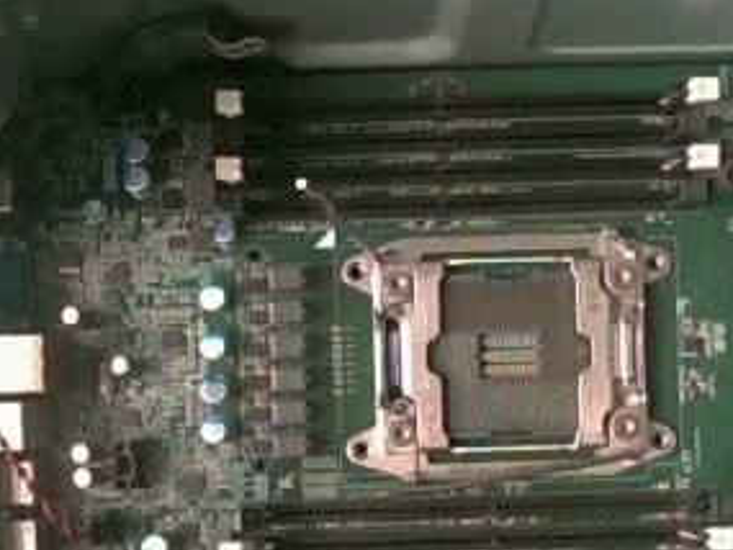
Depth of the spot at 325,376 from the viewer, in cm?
32.2 centimetres.
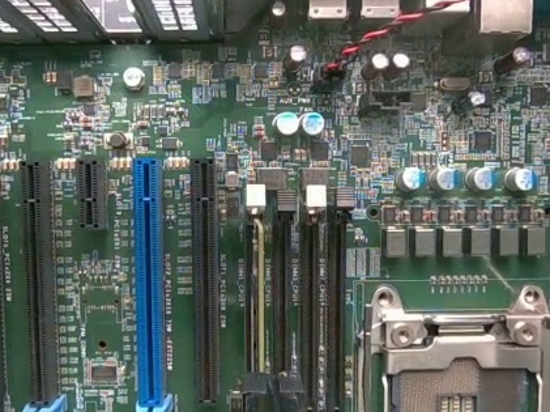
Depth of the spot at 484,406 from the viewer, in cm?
20.2 centimetres.
